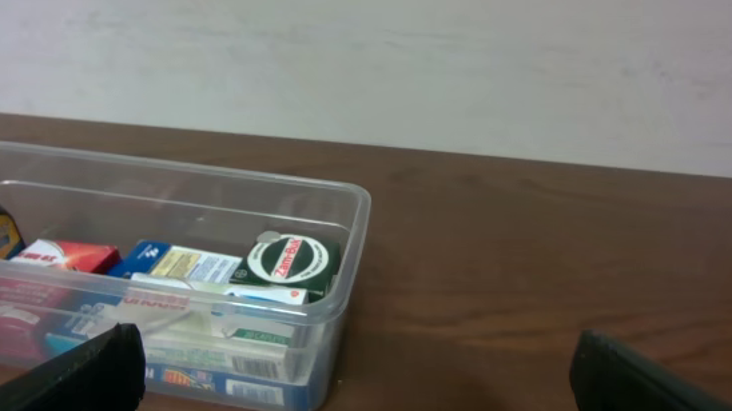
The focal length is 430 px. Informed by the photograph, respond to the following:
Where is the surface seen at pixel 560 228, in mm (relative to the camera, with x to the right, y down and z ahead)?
(204, 24, 458)

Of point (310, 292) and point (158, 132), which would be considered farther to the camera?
point (158, 132)

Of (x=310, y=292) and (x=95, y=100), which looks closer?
(x=310, y=292)

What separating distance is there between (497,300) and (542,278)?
0.189 ft

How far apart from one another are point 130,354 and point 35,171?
13.00 inches

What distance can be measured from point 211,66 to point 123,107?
0.549 ft

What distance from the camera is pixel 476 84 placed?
0.574 m

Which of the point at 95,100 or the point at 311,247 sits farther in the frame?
the point at 95,100

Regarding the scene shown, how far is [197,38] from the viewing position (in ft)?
1.855

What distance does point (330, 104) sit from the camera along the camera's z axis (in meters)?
0.600

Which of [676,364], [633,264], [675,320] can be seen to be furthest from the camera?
[633,264]

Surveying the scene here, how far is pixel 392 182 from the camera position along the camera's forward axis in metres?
0.523

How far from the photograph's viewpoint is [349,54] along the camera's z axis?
562mm

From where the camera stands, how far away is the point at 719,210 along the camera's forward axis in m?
0.514

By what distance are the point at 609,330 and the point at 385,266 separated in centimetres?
18.4

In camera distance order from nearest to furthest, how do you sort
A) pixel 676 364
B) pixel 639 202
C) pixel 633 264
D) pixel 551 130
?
pixel 676 364 → pixel 633 264 → pixel 639 202 → pixel 551 130

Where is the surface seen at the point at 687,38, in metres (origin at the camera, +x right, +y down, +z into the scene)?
(0.390, -0.204, 0.528)

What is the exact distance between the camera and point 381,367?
0.971 feet

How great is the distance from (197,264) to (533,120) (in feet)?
1.563

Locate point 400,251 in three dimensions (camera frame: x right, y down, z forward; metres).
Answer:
(0.032, 0.043, 0.409)

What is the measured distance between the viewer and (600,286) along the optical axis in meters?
0.383

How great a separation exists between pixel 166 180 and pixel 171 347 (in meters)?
0.138

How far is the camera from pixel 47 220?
0.356 m
